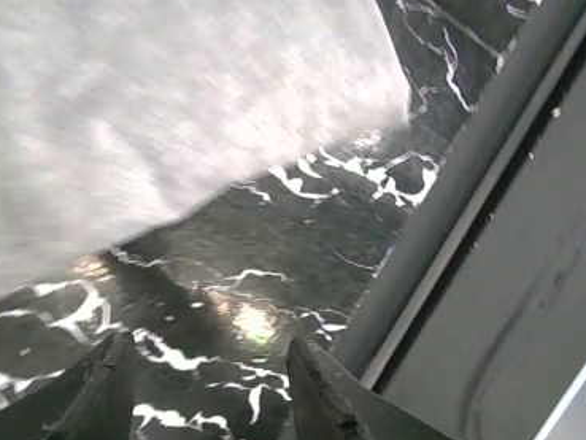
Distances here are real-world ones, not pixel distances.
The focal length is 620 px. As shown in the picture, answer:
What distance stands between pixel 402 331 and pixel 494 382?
7.1 cm

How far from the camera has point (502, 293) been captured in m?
0.364

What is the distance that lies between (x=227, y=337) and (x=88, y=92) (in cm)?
13.8

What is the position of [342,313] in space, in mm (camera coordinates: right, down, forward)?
(26, 50, 334)

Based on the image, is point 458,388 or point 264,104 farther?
point 458,388

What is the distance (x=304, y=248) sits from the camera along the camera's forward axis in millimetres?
316

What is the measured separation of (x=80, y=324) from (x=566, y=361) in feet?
0.954

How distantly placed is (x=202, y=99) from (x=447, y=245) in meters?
0.158

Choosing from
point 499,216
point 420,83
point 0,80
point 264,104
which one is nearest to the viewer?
point 0,80

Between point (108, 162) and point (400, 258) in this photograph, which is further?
point (400, 258)

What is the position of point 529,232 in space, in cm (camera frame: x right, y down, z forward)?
(13.0, 0.8, 36.0)

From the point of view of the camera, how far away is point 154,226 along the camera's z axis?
11.24 inches

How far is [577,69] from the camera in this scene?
345 mm

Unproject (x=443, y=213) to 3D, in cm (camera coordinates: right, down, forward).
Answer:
(7.9, -0.3, 34.2)

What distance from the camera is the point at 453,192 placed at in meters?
0.340

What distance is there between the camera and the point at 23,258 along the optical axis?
0.267m

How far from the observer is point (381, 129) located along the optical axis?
12.41 inches

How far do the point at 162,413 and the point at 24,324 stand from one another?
86 millimetres

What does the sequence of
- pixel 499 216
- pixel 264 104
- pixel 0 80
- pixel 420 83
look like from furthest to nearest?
pixel 499 216 → pixel 420 83 → pixel 264 104 → pixel 0 80

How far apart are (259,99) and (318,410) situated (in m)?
0.198

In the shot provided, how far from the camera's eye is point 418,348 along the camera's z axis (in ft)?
1.165

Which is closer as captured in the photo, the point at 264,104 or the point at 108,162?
the point at 108,162

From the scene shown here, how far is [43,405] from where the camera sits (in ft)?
0.299
